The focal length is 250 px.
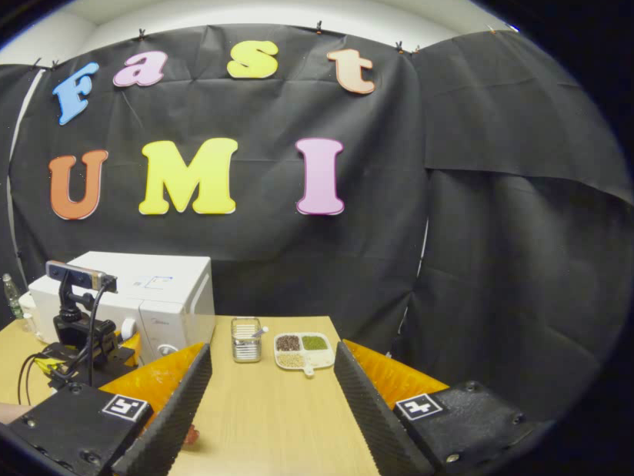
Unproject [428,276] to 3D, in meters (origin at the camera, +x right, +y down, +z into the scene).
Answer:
(0.451, 0.160, 0.894)

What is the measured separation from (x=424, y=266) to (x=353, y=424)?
724 millimetres

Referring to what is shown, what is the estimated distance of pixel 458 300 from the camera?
0.730 m

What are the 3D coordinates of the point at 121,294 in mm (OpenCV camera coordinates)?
(-373, 123, 352)

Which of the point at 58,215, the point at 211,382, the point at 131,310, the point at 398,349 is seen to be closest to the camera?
the point at 131,310

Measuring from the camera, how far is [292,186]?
0.842 metres

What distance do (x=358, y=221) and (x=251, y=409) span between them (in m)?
0.759

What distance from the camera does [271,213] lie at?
0.843m

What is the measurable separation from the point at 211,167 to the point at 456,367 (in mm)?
1196

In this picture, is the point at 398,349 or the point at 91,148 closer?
the point at 91,148

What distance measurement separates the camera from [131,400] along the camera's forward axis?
0.050 m

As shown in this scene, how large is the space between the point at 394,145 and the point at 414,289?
65.8 centimetres

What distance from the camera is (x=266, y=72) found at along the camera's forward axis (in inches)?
28.78

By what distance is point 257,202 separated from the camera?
2.726 feet

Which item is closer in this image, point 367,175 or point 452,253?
point 452,253

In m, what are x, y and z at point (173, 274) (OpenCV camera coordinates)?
(-0.326, 0.094, 0.490)

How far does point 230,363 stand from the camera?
1.716ft

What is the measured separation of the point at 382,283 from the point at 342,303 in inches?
7.35

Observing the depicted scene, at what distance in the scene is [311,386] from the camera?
48.3 centimetres

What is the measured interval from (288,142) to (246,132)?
0.154 meters

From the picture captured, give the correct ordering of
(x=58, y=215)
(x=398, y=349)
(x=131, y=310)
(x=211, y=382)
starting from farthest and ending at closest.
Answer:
(x=398, y=349) → (x=58, y=215) → (x=211, y=382) → (x=131, y=310)

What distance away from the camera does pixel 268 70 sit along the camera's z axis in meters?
0.731

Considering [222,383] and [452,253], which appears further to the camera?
[452,253]
